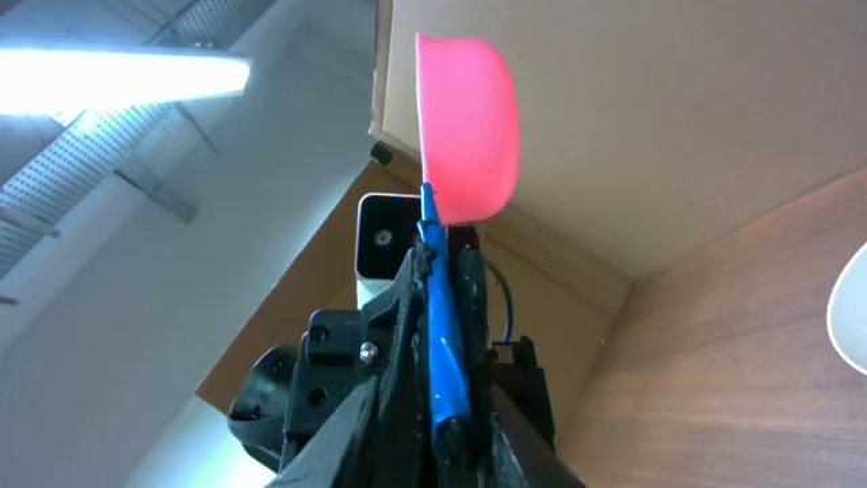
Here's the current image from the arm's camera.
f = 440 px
In the gripper's frame, the pink scoop sits relative to its pointing line, up or down, at 5.3 centimeters up.
The pink scoop is positioned to the gripper's right.
Along the gripper's pointing direction, the pink scoop lies ahead of the fingertips by 7.4 centimeters.
